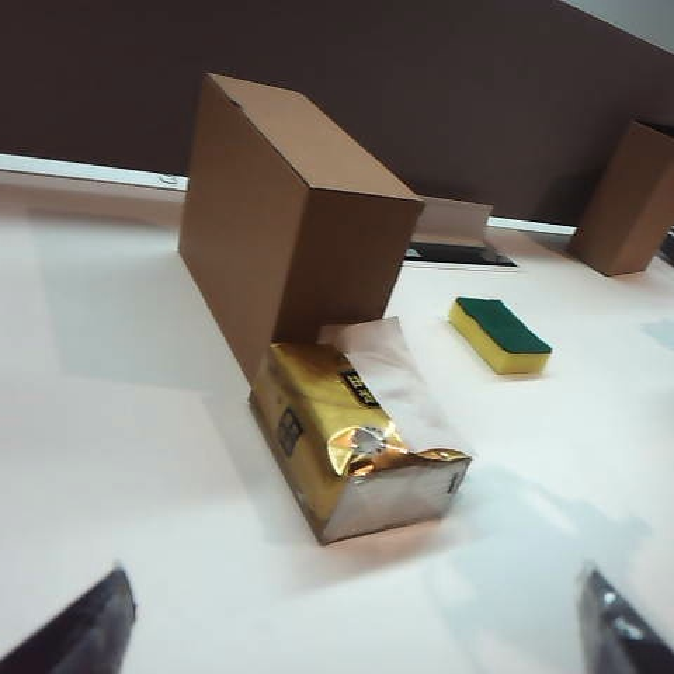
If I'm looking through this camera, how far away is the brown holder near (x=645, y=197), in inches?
approx. 40.6 inches

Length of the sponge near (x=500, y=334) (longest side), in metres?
approx. 0.120 metres

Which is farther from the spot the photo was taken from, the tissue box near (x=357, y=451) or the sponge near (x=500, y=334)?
the sponge

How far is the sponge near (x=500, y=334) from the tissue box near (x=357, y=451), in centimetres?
approx. 32.1 centimetres

